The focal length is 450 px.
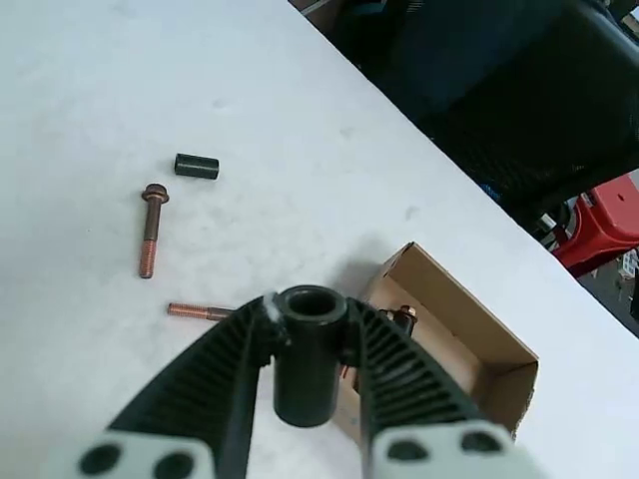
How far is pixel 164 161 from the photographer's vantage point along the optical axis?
0.374m

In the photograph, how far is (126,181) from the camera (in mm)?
351

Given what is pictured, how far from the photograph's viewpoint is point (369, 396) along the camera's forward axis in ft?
0.301

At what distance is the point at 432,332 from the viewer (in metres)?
0.421

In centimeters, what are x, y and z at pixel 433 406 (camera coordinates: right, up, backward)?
(2.1, -3.3, -8.9)

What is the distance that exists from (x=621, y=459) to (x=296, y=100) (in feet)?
1.647

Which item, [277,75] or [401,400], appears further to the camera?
[277,75]

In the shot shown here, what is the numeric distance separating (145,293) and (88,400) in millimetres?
76

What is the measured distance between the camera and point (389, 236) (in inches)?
17.81

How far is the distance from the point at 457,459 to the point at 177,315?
0.928 ft

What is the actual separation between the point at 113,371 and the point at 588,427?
44.7 cm

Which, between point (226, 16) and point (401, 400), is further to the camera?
point (226, 16)

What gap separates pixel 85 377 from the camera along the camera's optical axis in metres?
0.283

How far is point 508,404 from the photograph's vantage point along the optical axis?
0.393m

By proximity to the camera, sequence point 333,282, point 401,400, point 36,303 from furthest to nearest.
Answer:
point 333,282 → point 36,303 → point 401,400

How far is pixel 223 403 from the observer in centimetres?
9.0

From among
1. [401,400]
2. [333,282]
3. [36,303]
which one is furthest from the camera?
[333,282]

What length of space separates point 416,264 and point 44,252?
28.8cm

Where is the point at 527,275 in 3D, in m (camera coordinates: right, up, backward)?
(0.230, -0.042, -0.520)

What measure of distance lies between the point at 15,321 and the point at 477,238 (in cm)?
43.5

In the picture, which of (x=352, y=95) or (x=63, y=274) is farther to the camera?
(x=352, y=95)

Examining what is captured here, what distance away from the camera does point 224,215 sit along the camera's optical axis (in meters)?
0.378

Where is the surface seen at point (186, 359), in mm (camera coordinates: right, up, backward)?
(-32, -27, -103)
